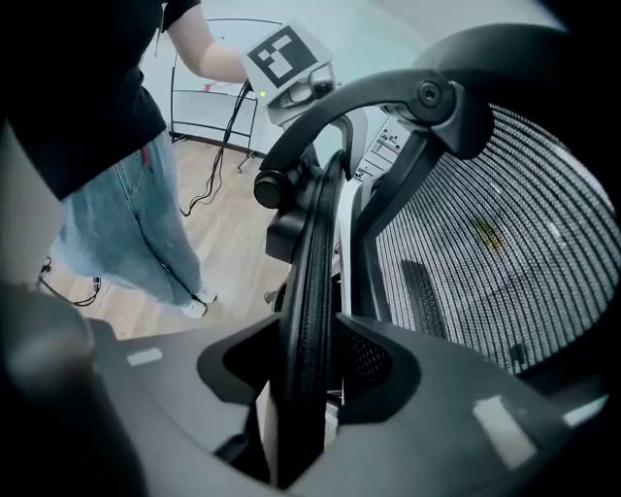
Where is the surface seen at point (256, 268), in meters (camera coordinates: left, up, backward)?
(0.414, -0.172, -1.069)

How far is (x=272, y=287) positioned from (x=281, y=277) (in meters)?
0.12

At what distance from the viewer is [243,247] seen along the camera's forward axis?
111.6 cm

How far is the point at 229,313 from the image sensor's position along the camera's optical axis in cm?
82.3

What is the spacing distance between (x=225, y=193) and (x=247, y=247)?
69.8cm

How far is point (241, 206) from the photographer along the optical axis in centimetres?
133.3

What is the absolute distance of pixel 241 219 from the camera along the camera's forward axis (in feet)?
4.10

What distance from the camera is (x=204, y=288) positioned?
77.0 cm

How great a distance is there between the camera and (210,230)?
107.4 centimetres

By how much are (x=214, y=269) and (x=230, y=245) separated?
0.23m

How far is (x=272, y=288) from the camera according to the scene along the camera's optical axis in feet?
3.37

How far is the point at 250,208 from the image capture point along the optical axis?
1.37 meters

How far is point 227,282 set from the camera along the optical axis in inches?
36.34

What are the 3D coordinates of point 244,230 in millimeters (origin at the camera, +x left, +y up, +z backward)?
(581, 133, -1202)

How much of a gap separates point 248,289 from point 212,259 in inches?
14.02

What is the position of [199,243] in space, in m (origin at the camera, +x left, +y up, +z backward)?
(0.870, 0.021, -0.982)

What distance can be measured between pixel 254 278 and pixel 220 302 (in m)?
0.29

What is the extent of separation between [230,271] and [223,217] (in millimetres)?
524
